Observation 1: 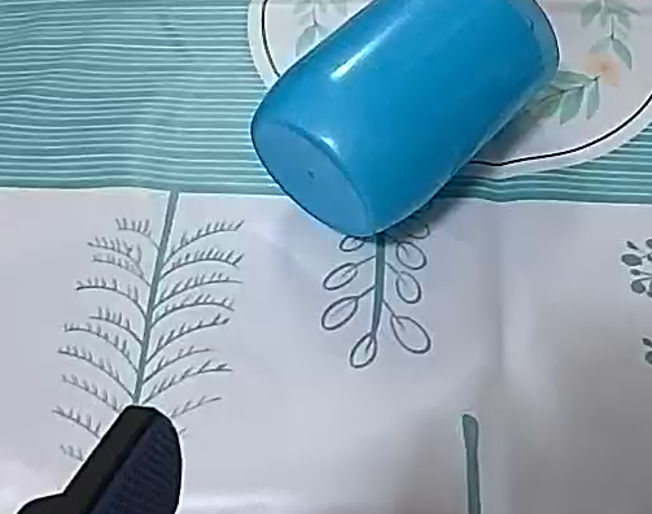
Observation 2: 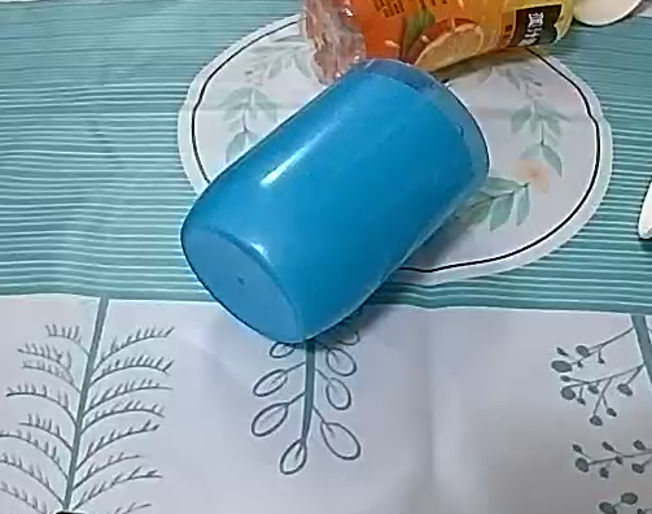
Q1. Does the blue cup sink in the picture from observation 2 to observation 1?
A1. No

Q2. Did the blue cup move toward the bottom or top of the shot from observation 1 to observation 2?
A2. Bottom

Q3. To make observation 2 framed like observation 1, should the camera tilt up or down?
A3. Down

